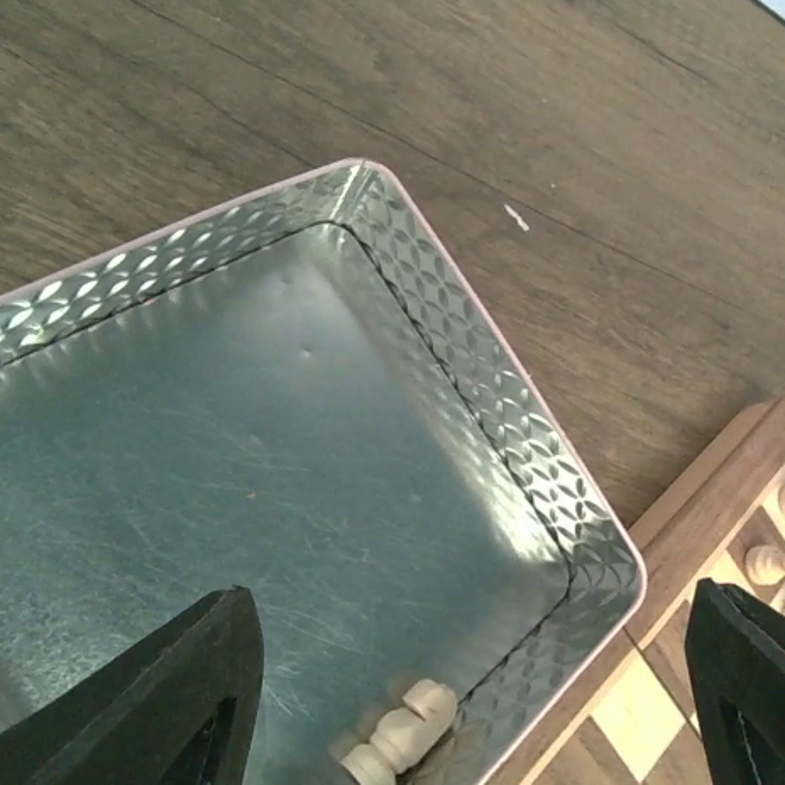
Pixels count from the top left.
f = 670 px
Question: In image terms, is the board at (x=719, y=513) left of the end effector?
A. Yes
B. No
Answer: B

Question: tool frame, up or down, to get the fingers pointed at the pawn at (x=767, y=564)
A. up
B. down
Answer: B

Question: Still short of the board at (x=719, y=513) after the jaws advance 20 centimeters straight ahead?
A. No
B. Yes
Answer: A

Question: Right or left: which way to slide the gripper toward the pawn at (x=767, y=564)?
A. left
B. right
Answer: B

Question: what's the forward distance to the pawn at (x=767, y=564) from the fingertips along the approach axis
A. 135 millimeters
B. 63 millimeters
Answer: A

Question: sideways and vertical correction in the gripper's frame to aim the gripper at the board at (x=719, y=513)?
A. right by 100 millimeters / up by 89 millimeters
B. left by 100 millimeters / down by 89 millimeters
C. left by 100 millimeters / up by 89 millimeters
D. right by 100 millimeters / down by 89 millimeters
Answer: D

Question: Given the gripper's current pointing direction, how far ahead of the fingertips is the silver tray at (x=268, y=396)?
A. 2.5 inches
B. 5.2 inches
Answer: B

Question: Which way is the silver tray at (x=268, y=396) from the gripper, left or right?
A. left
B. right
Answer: A

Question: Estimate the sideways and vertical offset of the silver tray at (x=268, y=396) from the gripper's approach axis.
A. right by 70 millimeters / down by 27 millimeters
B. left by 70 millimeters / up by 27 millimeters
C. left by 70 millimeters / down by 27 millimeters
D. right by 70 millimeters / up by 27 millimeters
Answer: C

